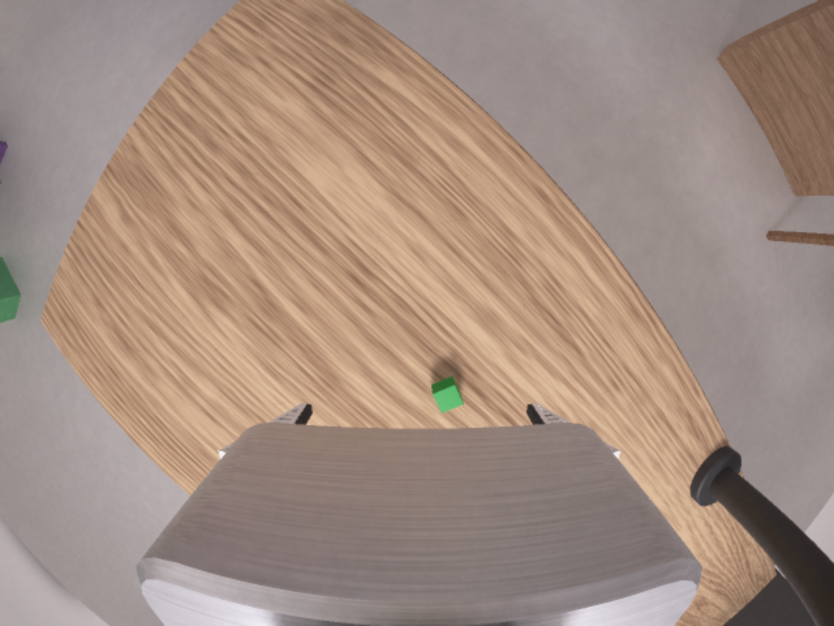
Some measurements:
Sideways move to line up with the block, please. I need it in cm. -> Right: 2.3 centimeters.
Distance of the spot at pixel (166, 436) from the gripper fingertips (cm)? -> Approximately 34.4 centimeters.
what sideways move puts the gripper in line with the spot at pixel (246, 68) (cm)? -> Left: 15.9 centimeters.
